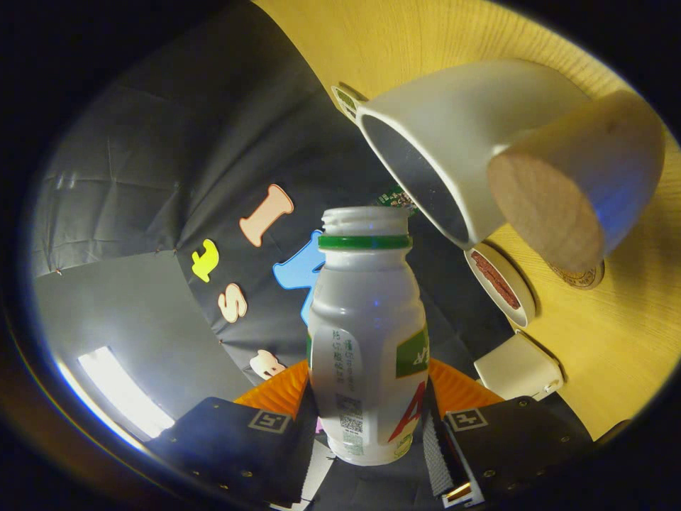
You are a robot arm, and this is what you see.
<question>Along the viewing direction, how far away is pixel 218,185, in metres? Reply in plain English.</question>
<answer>The distance between the lens and pixel 218,185 is 0.974 metres.</answer>
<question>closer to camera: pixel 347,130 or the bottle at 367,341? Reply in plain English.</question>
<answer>Looking at pixel 347,130 and the bottle at 367,341, the camera sits closer to the bottle at 367,341.</answer>
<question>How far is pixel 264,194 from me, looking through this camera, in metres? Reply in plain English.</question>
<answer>Pixel 264,194 appears at a camera distance of 0.956 metres.</answer>
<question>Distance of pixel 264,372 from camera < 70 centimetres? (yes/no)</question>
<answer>No.</answer>
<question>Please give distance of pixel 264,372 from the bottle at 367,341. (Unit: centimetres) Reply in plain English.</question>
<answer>The direct distance between pixel 264,372 and the bottle at 367,341 works out to 121.0 centimetres.</answer>
